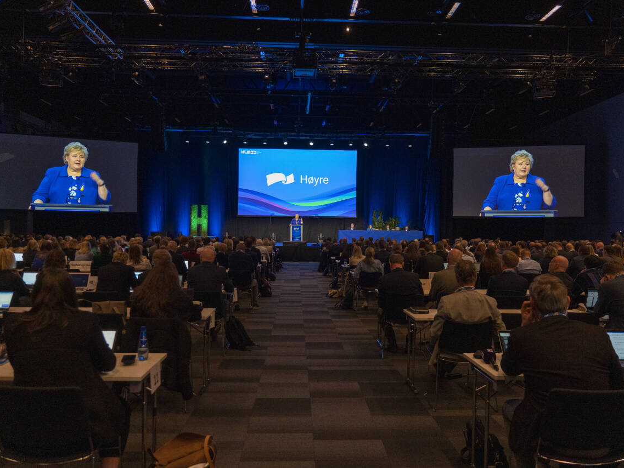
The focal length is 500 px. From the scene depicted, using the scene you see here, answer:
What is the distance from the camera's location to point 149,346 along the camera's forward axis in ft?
12.2

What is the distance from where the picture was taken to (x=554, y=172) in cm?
1635

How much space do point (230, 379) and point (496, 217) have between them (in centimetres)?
1465

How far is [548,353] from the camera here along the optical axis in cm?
251

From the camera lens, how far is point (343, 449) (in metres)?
3.71

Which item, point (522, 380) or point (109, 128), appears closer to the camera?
point (522, 380)

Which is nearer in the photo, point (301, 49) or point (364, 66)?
point (301, 49)

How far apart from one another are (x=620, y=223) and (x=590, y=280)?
10.6 metres

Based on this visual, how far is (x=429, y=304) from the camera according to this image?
6470mm

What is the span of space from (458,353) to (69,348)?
3.27 metres

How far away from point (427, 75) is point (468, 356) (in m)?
10.6

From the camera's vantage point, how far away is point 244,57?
11574 mm

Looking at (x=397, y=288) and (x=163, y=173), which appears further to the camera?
(x=163, y=173)

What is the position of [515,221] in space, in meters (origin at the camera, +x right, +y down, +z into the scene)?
(7.73, -0.46, 18.72)

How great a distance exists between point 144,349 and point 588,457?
8.64ft

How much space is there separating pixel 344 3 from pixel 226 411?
888cm

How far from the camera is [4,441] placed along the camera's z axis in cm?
243

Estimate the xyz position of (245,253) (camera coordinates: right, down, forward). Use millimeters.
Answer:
(-1262, 373, 9395)

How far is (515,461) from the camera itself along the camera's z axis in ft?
11.1

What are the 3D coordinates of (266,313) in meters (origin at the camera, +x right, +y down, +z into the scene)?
(-0.86, 1.50, 9.44)

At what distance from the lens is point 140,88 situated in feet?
51.0

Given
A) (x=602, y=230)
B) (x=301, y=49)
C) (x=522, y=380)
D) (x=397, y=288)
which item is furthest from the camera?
(x=602, y=230)

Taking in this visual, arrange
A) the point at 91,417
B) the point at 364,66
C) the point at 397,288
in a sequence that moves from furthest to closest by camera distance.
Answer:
the point at 364,66 > the point at 397,288 > the point at 91,417
